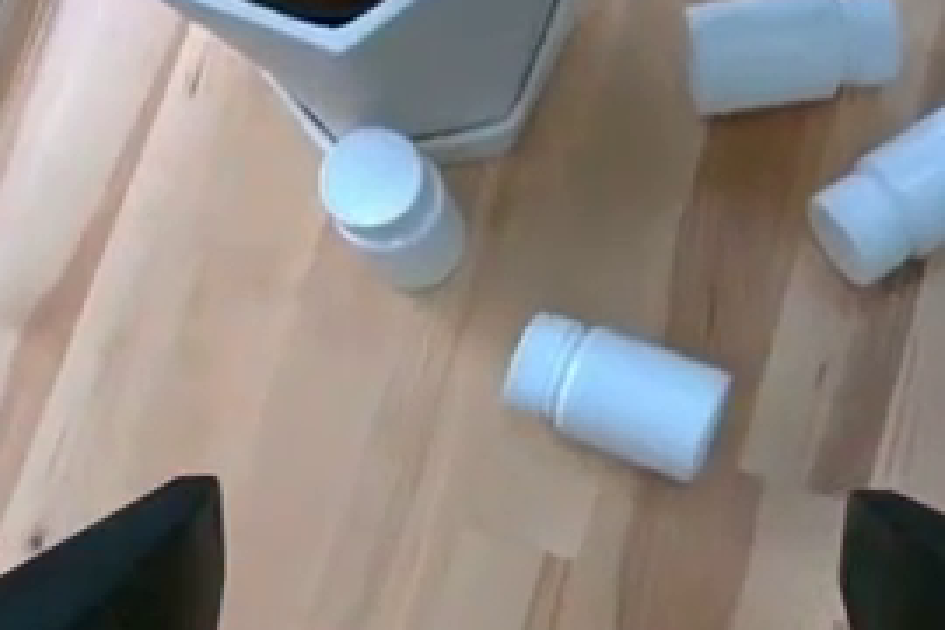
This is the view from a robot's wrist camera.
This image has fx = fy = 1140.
Please tell me the depth of the bottle near [624, 393] as seen from the camera.
=> around 37.7 centimetres
What is the true length of the bottle near [624, 393], not its size in pixels?
=> around 7.1 centimetres
how far the bottle near [624, 393] from the white hexagonal pot near [428, 71]
=> around 12.3 centimetres
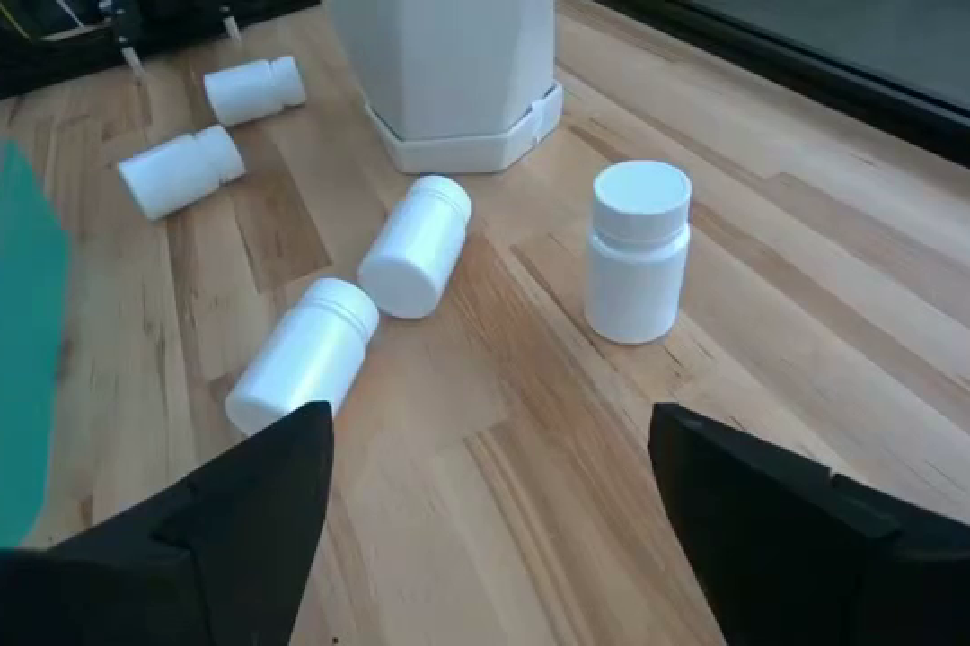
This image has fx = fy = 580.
Please tell me the depth of the bottle near [640, 230] as seen from the camera.
=> around 21.2 centimetres
how far the bottle near [640, 230] from the white cap near [640, 187]
=> around 1.9 centimetres
